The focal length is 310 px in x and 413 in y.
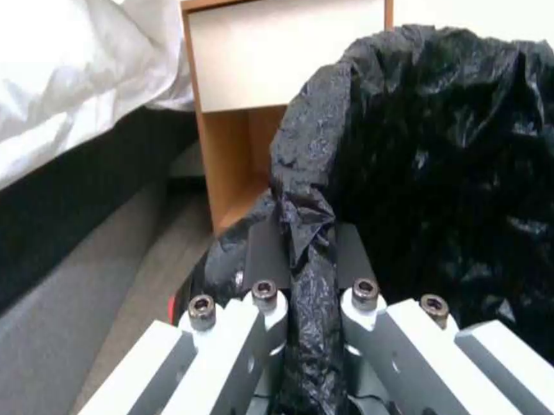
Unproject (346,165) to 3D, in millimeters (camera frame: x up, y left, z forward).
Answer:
(13, -30, 135)

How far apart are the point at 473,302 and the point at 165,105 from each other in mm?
582

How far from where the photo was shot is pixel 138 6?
1.490 ft

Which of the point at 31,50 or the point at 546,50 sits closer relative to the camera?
the point at 546,50

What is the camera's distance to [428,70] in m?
0.159

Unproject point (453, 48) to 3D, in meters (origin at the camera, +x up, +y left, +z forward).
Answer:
(0.061, -0.090, 0.162)

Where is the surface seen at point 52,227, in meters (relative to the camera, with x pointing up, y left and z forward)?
(-0.020, 0.306, 0.418)

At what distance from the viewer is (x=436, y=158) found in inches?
7.00

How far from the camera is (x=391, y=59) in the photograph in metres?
0.145

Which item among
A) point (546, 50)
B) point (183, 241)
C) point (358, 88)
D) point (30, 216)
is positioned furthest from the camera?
point (183, 241)

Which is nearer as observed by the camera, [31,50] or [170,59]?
[31,50]

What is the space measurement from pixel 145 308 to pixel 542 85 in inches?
26.53

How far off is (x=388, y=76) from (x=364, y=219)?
6.0cm

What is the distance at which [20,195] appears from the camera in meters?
0.363

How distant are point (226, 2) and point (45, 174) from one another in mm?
366

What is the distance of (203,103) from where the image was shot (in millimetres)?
648

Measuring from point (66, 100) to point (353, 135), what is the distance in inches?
14.94

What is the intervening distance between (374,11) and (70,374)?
0.661m

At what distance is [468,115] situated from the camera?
172mm

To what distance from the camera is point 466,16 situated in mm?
786

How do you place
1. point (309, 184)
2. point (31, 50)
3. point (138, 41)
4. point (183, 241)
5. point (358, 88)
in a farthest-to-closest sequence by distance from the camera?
point (183, 241) > point (138, 41) > point (31, 50) > point (358, 88) > point (309, 184)

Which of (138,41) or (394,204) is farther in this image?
(138,41)

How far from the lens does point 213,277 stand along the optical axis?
0.429 feet
